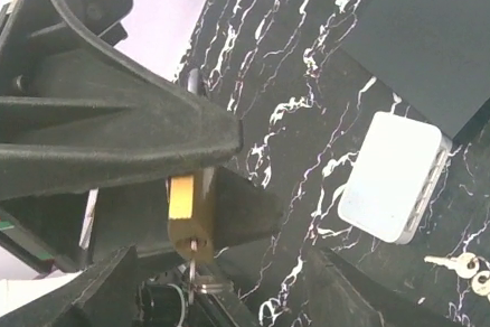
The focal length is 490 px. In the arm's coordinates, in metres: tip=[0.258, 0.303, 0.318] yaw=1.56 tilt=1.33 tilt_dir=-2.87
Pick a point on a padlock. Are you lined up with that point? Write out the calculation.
Padlock: at (184, 212)
Spot straight below the gripper: (202, 249)
Gap right in the image: about 0.010 m (measured parallel to the ground, though from here the point appears left of the landing spot)
Gap up in the image: about 0.006 m
Image right, in the arm's axes = (cos(yaw), sin(yaw)) = (cos(1.56), sin(1.56)) = (0.011, 1.000)
Image up, in the arm's axes = (-sin(yaw), cos(yaw)) = (-1.000, 0.011)
Move = gap right * image right + gap up * image up = 0.010 * (0.011, 1.000) + 0.006 * (-1.000, 0.011) = (-0.006, 0.010) m
Goal = tip + move = (0.258, 0.303) + (-0.006, 0.010) = (0.252, 0.313) m
Distance to move = sqrt((-0.006)^2 + 0.010^2) = 0.012 m
Lined up (within 0.02 m)? 0.012 < 0.02, so yes
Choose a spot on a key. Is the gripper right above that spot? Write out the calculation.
Key: at (192, 254)
Spot straight below the gripper: (202, 249)
Gap right in the image: about -0.006 m
Gap up in the image: about -0.001 m
Image right, in the arm's axes = (cos(yaw), sin(yaw)) = (cos(1.56), sin(1.56)) = (0.011, 1.000)
Image up, in the arm's axes = (-sin(yaw), cos(yaw)) = (-1.000, 0.011)
Move = gap right * image right + gap up * image up = -0.006 * (0.011, 1.000) + (-0.001) * (-1.000, 0.011) = (0.001, -0.006) m
Goal = tip + move = (0.258, 0.303) + (0.001, -0.006) = (0.259, 0.297) m
Distance to move = sqrt(0.001^2 + (-0.006)^2) = 0.006 m
Lined up (within 0.02 m)? 0.006 < 0.02, so yes
